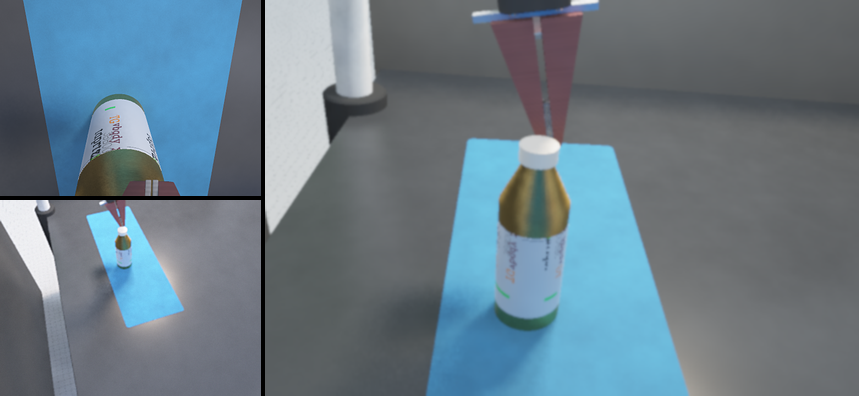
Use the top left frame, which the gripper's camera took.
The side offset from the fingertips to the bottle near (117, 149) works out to 0.9 in left.
